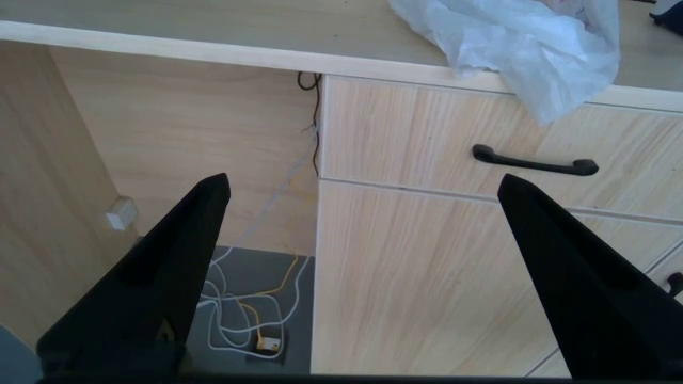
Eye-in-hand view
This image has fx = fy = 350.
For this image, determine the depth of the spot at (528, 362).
677 mm

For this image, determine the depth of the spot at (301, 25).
367 mm

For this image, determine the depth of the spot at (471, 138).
358 mm

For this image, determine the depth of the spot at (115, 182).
1102 mm

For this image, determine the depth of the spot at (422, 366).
733 mm

